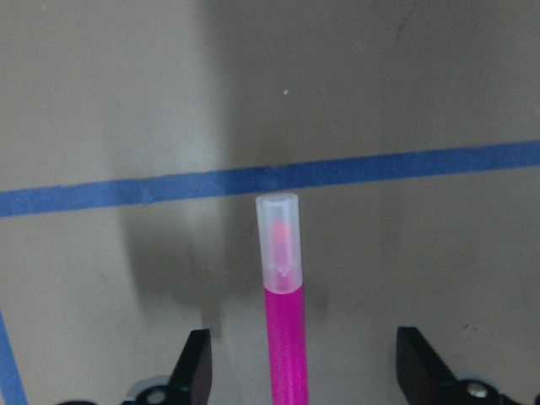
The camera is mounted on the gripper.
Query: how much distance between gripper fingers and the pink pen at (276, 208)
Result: 5.8 cm
